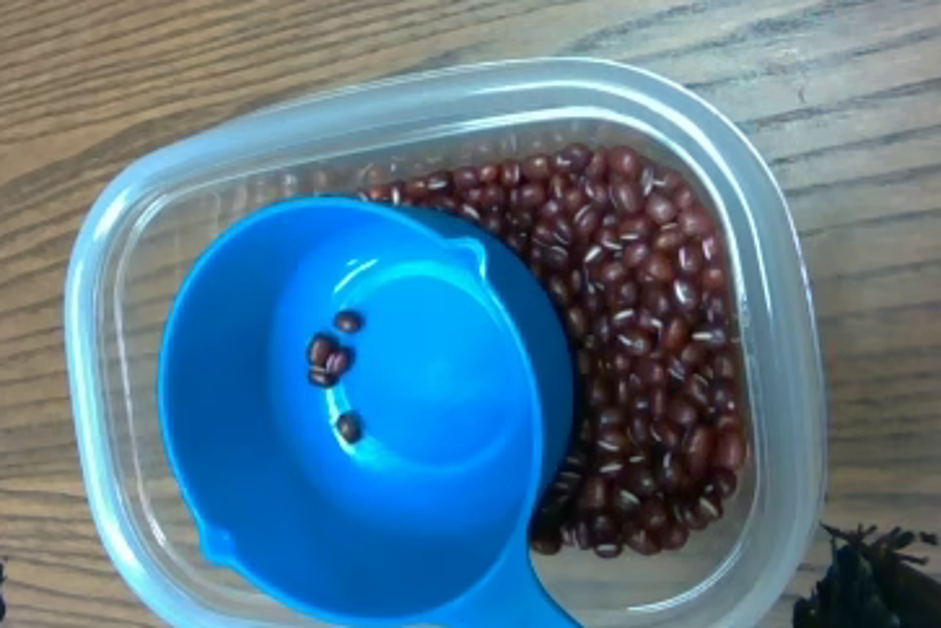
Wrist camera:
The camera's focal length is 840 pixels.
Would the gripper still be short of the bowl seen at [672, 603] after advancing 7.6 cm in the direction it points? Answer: No.
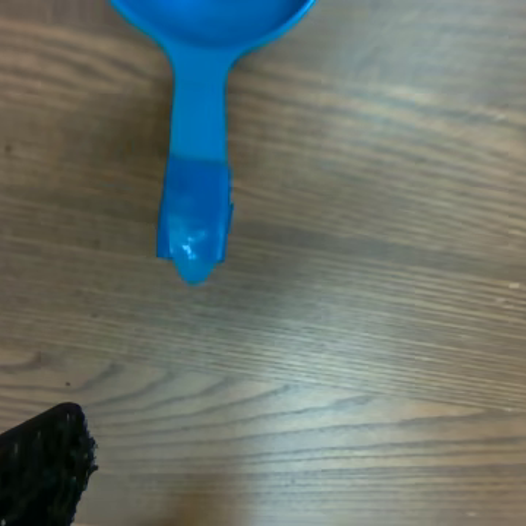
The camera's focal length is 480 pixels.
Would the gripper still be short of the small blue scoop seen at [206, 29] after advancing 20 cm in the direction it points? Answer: No.
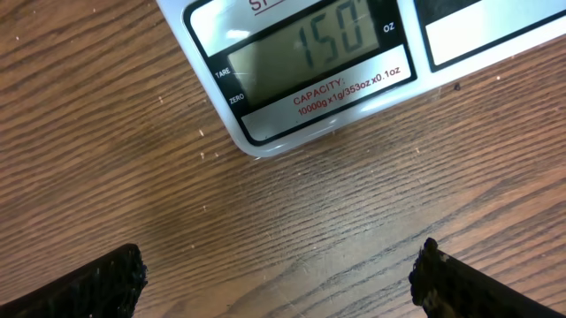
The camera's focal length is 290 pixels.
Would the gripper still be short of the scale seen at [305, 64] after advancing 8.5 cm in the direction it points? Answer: No.
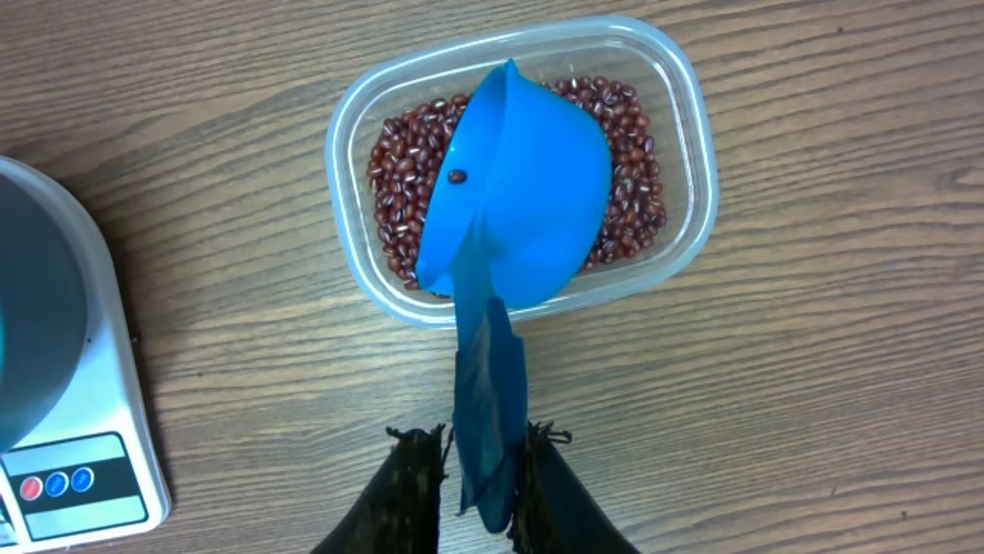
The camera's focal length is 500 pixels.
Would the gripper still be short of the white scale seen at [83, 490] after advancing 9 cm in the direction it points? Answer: Yes.
